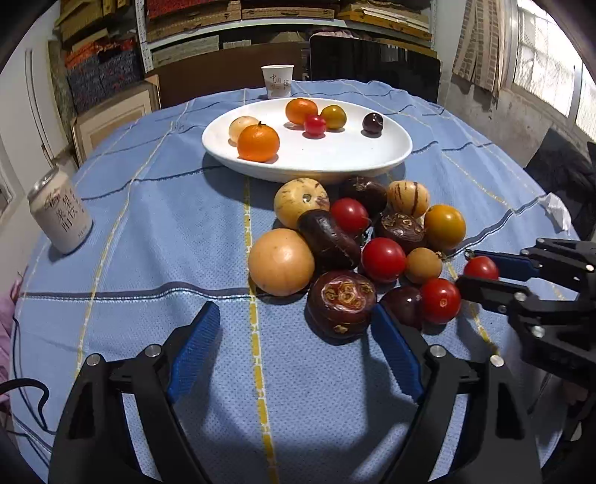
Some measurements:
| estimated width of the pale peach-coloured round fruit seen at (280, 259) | 1.5 inches |
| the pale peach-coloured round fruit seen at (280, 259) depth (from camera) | 5.2 inches |
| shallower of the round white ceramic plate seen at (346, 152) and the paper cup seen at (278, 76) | the round white ceramic plate |
